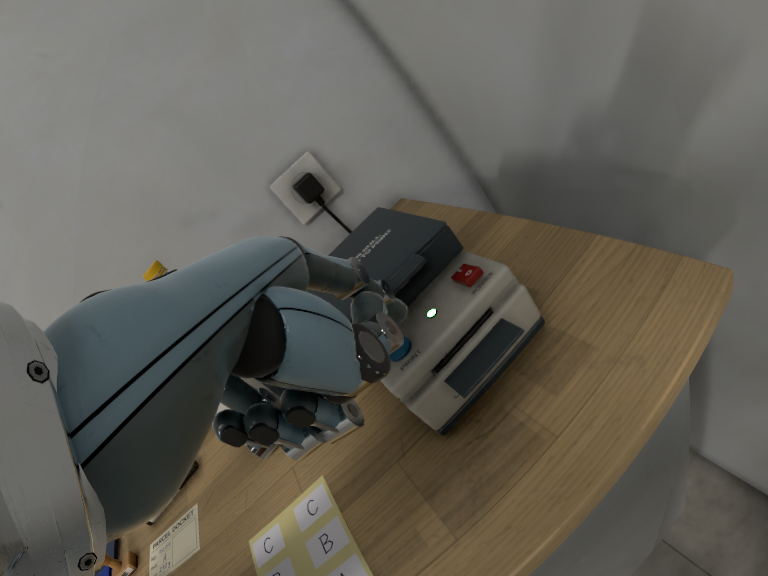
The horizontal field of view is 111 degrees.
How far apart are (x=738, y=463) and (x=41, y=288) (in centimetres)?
143.1

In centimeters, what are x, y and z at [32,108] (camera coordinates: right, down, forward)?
(-52.6, -26.9, 38.1)

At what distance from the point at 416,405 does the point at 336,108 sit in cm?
50.2

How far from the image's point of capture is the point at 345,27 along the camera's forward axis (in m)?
0.550

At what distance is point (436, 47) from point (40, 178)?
0.622 metres

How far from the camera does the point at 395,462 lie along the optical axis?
293 mm

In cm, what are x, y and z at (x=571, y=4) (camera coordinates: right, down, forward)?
(18.2, -27.5, 28.4)

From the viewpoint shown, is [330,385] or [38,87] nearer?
[330,385]

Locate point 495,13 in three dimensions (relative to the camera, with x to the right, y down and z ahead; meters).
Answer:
(0.128, -0.315, 0.365)

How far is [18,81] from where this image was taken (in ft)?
1.165

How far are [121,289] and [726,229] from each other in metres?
0.514

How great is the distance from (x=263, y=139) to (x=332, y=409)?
0.514 meters

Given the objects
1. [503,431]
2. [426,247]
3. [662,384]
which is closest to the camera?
[662,384]

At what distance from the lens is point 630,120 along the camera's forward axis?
13.54 inches

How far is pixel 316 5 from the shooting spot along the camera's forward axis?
0.520 meters

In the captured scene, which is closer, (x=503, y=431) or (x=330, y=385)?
(x=330, y=385)

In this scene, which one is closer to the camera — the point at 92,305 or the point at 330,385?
the point at 92,305

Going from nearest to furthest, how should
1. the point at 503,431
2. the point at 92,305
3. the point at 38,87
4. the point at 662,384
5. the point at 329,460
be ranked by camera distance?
the point at 92,305 → the point at 662,384 → the point at 503,431 → the point at 329,460 → the point at 38,87

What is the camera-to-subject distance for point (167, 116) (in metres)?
0.484

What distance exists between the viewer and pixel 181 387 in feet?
0.206

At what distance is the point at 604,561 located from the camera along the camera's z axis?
38.4 centimetres

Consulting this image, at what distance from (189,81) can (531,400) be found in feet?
1.946

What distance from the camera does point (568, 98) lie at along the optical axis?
393mm
